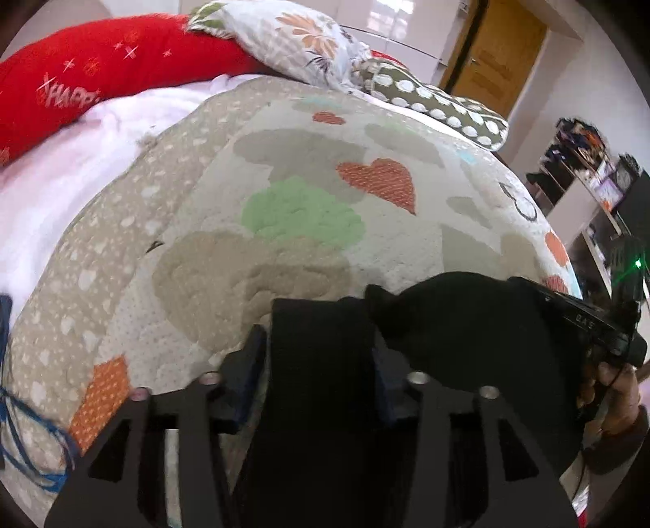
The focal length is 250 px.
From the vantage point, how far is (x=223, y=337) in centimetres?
12.9

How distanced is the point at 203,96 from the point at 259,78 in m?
0.185

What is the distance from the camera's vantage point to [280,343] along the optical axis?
0.110 meters

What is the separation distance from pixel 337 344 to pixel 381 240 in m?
0.112

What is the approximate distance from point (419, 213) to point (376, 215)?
0.174ft

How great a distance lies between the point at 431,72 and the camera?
139.2 centimetres

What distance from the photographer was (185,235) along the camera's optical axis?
16.2 centimetres

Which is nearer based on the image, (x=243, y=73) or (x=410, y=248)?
(x=410, y=248)

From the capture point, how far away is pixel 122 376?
3.90 inches

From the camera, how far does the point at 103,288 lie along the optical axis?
0.406 ft

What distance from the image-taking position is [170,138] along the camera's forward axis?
231 mm

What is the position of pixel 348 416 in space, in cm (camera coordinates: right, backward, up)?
(1.5, -9.3, -6.5)

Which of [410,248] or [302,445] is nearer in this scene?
[302,445]

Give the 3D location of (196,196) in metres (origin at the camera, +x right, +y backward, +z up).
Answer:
(-0.096, -0.185, 0.057)

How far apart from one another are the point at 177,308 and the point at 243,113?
27.7 centimetres

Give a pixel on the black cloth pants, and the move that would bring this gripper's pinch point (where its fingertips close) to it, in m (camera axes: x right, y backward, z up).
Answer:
(467, 325), offset (0.101, -0.008, -0.004)

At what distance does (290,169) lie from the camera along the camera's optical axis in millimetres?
227

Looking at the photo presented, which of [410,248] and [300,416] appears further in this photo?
[410,248]
